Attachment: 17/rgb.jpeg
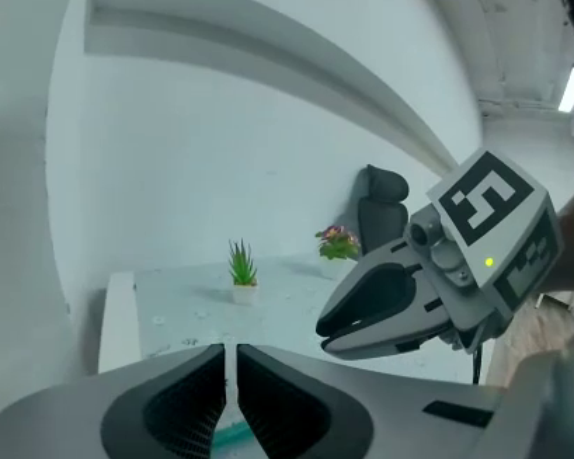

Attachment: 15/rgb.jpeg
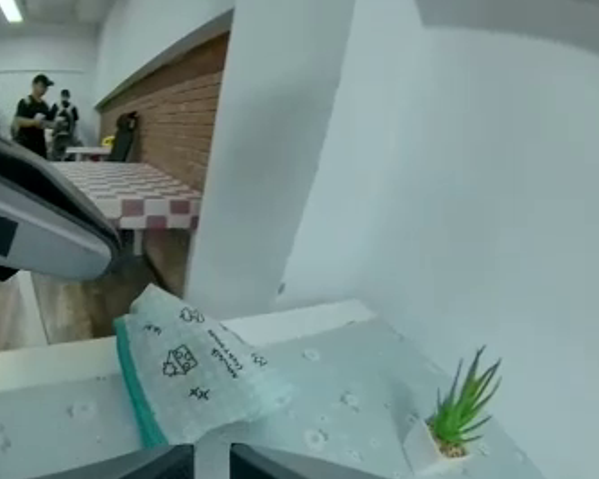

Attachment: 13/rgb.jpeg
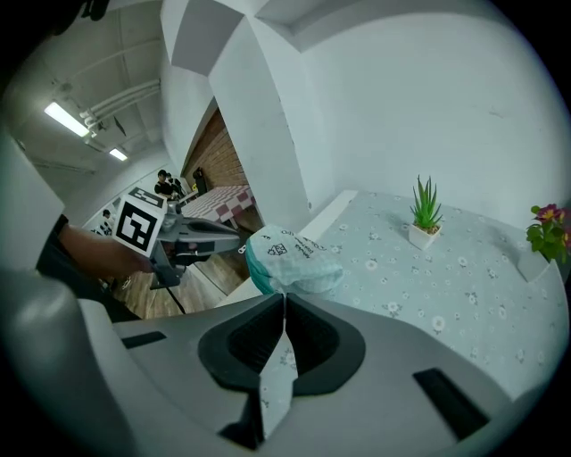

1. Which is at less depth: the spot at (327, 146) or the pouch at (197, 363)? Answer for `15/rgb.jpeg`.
Weighing the spot at (327, 146) against the pouch at (197, 363) for camera distance, the nearer is the pouch at (197, 363).
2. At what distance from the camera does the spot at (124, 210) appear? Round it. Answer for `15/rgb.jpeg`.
The depth of the spot at (124, 210) is 81 centimetres.
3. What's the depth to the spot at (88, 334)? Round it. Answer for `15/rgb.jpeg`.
In camera coordinates, the spot at (88, 334) has a depth of 104 centimetres.
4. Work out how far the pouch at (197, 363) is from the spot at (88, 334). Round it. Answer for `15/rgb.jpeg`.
The actual distance between the pouch at (197, 363) and the spot at (88, 334) is close to 134 centimetres.
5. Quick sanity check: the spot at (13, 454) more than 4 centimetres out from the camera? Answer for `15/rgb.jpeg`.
yes
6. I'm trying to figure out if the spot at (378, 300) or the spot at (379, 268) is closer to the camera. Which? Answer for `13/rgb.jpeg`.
Of the spot at (378, 300) and the spot at (379, 268), the one in front from the camera's view is the spot at (378, 300).
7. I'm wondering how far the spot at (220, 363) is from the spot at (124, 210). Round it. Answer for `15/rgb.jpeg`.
The straight-line distance between the spot at (124, 210) and the spot at (220, 363) is 83 centimetres.
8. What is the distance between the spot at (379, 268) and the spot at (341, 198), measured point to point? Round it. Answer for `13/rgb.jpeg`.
Measured in 3D, the distance from the spot at (379, 268) to the spot at (341, 198) is 30 centimetres.
